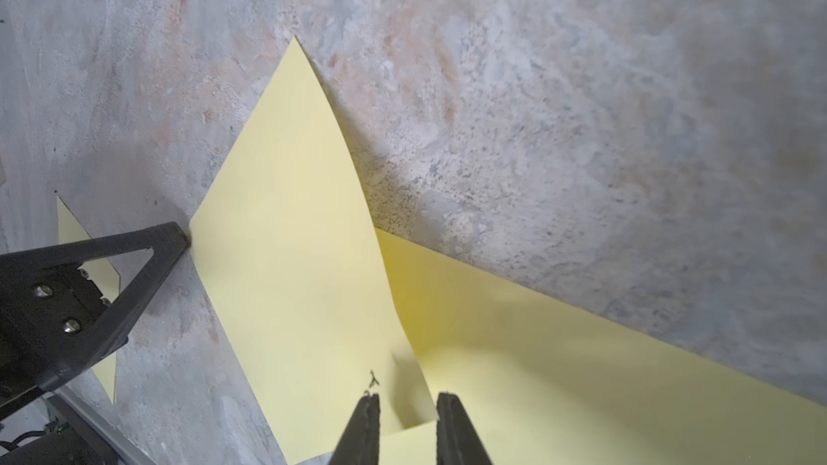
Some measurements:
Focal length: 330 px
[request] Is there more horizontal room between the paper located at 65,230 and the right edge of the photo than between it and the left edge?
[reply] yes
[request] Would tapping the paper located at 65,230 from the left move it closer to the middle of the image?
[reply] yes
